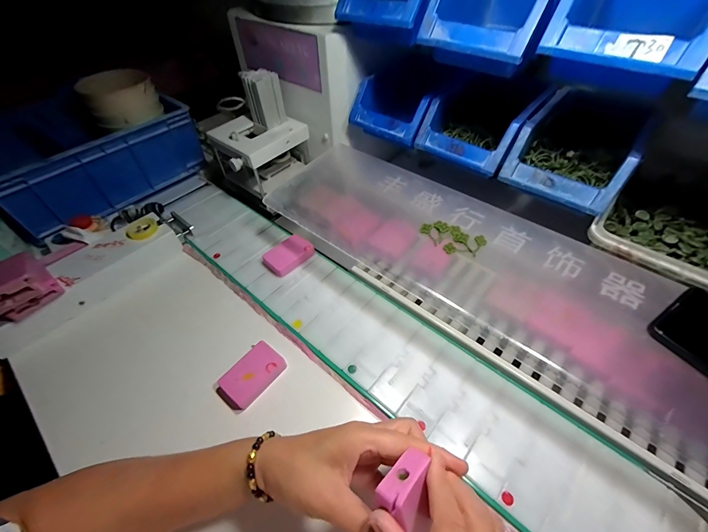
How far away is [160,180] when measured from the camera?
0.624m

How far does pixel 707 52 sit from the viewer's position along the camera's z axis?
0.243m

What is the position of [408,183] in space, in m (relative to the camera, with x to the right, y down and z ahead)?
(0.078, -0.117, 0.454)

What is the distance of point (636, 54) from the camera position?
0.266m

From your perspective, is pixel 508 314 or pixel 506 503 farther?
pixel 508 314

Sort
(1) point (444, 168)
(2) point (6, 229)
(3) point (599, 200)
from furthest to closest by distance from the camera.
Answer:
(1) point (444, 168) > (2) point (6, 229) > (3) point (599, 200)

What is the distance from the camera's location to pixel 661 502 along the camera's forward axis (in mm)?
291

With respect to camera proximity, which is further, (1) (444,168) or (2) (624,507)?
(1) (444,168)

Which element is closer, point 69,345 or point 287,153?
point 69,345

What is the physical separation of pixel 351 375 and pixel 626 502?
0.277 meters

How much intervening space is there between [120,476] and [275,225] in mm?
392

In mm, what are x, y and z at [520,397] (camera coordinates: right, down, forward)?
(184, 145, 352)

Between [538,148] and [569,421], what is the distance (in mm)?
321

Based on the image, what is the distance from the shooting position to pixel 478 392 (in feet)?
1.164

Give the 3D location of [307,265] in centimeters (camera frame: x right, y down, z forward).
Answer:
(-7.1, -0.1, 48.7)

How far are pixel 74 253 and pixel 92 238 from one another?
0.097 ft

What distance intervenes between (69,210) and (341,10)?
536 mm

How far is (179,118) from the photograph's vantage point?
0.594 metres

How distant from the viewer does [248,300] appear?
1.490ft

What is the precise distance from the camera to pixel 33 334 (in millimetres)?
417

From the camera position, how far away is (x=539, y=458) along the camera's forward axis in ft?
1.031

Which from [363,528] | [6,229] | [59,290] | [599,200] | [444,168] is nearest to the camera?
[363,528]

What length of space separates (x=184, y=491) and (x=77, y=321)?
0.327 metres
